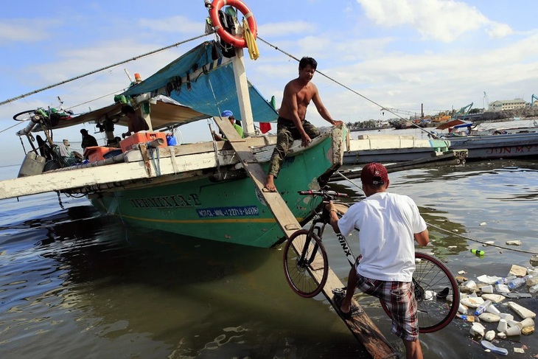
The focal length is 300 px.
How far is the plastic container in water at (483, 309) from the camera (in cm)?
352.6
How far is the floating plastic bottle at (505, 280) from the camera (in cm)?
410.5
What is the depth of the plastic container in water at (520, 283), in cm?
400.0
